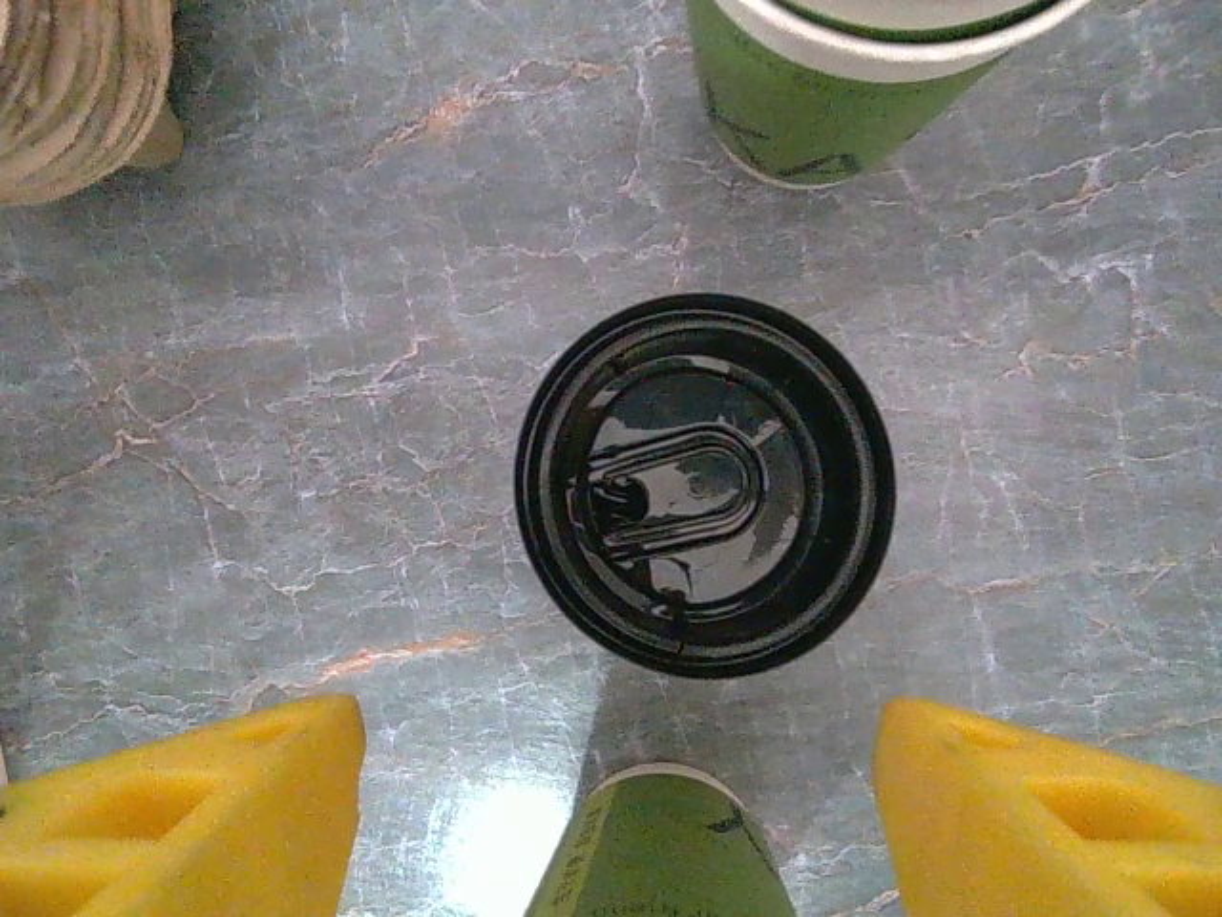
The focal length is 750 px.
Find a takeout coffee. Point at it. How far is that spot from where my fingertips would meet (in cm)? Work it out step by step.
Where the fingertips would meet: at (621, 733), depth: about 9.3 cm
Takeout coffee: at (705, 484), depth: about 19.4 cm
Forward = object depth - fingertip depth = 19.4 - 9.3 = 10.1 cm
Right of the fingertips: about 2.2 cm
Down from the fingertips: about -2.7 cm
Straight-line distance = sqrt(forward^2 + right^2 + down^2) = sqrt(10.1^2 + 2.2^2 + (-2.7)^2) = 10.7 cm
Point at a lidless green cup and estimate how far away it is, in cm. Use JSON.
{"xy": [669, 860], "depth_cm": 16.5}
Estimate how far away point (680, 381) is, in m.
0.195
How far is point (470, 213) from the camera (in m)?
0.235
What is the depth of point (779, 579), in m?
0.192
